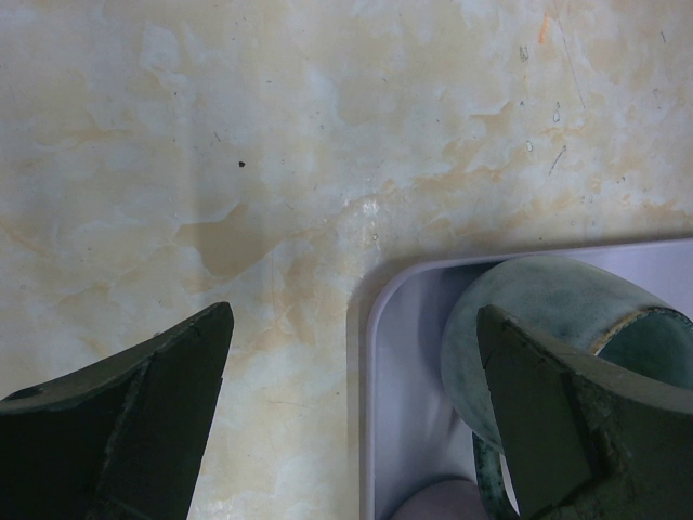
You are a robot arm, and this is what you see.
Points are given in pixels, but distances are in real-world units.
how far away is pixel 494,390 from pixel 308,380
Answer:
Best guess: 10.3 centimeters.
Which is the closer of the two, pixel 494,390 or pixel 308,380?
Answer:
Pixel 494,390 is in front.
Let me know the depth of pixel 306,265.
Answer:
About 19.7 centimeters.
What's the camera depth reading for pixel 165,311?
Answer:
17.8 centimeters or so.
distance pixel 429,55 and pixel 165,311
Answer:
16.7 centimeters or so.
